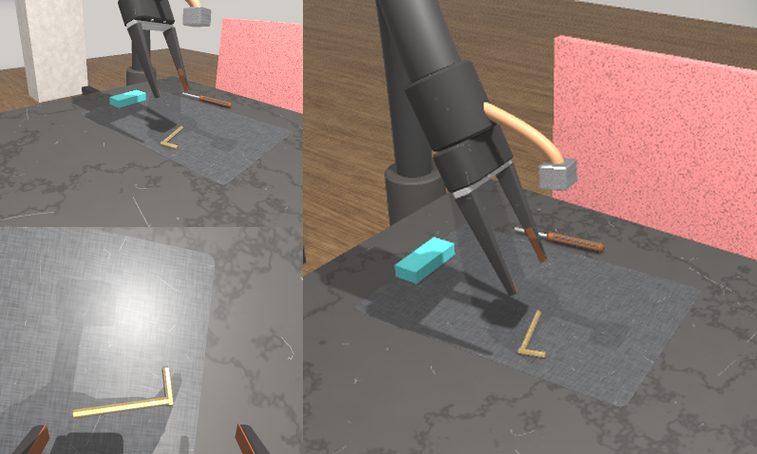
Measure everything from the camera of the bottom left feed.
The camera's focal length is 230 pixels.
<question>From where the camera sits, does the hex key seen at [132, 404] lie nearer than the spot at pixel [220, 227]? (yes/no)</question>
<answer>Yes</answer>
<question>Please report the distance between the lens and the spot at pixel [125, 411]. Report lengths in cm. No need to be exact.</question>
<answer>17cm</answer>
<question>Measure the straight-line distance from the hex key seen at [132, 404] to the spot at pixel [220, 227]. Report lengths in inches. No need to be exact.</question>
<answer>7in</answer>
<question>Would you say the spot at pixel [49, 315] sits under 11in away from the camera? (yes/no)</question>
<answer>Yes</answer>
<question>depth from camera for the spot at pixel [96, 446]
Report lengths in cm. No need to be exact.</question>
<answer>17cm</answer>
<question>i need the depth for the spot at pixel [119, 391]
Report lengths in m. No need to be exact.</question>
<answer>0.17m</answer>
